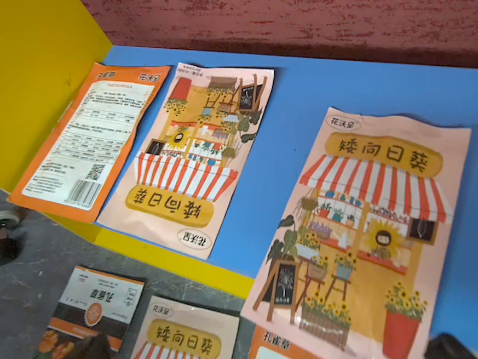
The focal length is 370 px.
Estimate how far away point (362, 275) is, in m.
0.241
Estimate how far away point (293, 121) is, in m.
0.326
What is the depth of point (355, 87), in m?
0.325
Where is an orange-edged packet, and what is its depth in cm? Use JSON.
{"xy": [68, 178], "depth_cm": 35.6}
